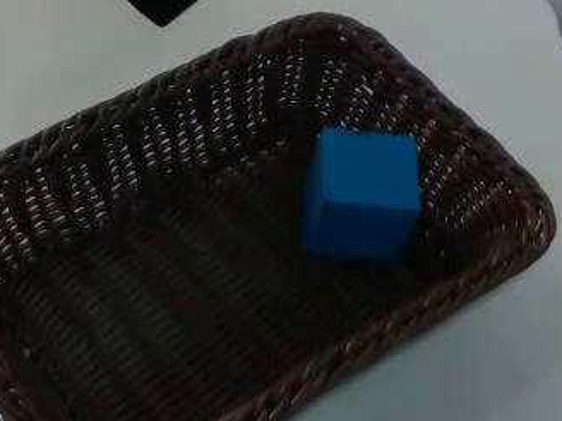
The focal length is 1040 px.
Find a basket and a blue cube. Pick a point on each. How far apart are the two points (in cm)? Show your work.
Basket: pixel (113, 271), depth ≈ 56.2 cm
Blue cube: pixel (362, 214), depth ≈ 53.3 cm
Offset across the image ≈ 13.2 cm
Depth offset = 56.2 - 53.3 = 2.9 cm
Total distance = √(offset across the image² + depth offset²) = √(13.2² + 2.9²) = 13.5 cm
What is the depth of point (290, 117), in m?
0.622
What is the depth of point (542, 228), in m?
0.527
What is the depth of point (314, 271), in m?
0.571
